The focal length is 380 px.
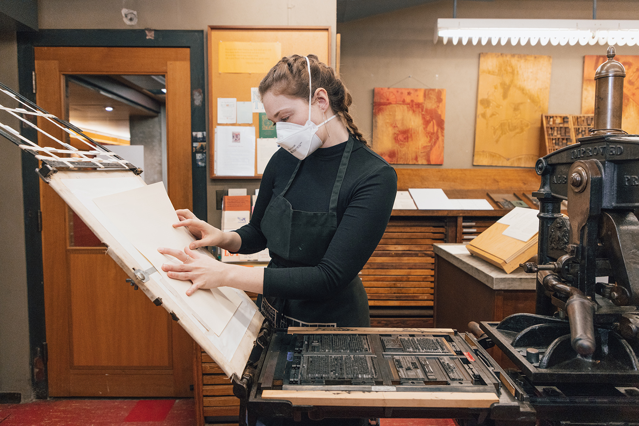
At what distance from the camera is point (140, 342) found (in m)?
2.61

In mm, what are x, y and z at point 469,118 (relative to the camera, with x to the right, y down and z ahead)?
(1619, -1021, 4141)

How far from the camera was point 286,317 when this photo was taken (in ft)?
4.37

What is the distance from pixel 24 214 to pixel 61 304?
2.12ft

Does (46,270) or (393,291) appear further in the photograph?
(393,291)

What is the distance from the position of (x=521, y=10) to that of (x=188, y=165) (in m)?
3.90

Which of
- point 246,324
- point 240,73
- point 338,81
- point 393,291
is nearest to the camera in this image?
point 246,324

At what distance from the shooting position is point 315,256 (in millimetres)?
1236

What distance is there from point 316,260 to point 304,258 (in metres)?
0.04

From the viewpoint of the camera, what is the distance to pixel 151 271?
2.84 ft

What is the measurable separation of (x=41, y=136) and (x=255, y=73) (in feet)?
4.77

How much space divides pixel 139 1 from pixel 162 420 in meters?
2.67

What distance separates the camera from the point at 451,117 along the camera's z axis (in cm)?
414

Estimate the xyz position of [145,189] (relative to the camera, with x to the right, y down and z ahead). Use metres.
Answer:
(-0.49, -0.07, 1.09)

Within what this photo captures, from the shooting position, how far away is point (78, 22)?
2459 mm

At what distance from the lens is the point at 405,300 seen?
323 cm

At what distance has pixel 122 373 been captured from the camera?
2629mm

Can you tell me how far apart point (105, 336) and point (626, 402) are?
9.18 ft

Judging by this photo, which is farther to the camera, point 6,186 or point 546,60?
point 546,60

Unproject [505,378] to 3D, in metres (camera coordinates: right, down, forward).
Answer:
(0.41, 0.37, 0.85)

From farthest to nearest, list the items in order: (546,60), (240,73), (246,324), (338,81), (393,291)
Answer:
1. (546,60)
2. (393,291)
3. (240,73)
4. (338,81)
5. (246,324)

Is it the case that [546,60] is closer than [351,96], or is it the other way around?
[351,96]

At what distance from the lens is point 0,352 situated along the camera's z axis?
2596 millimetres
